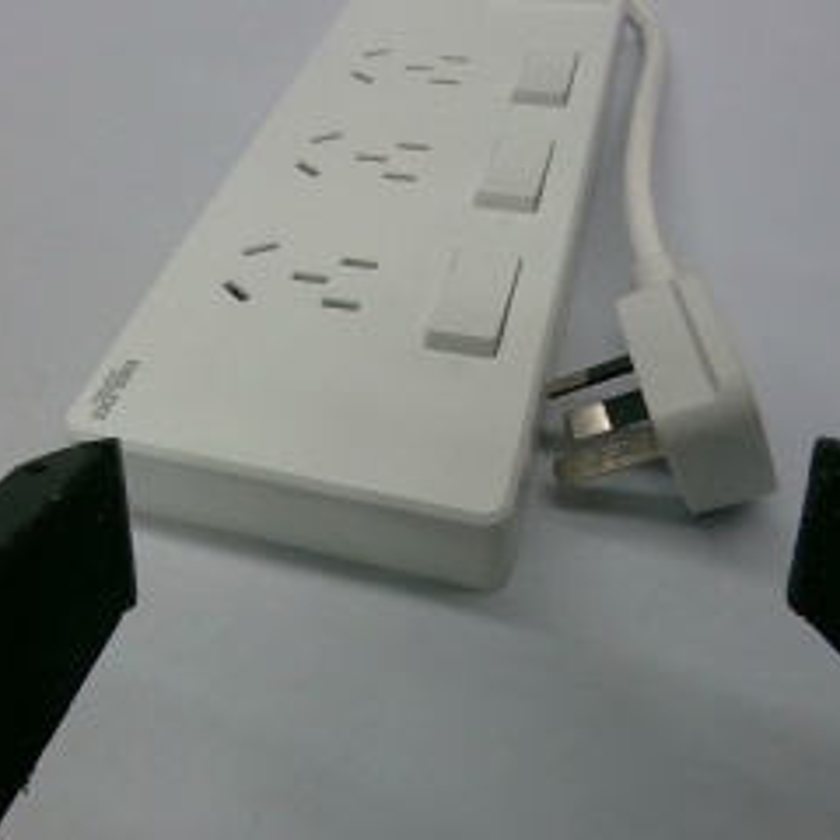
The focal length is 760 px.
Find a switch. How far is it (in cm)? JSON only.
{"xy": [467, 323], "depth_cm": 14.8}
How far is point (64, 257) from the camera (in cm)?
21.2
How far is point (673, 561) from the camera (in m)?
0.142
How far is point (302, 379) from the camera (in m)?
0.145
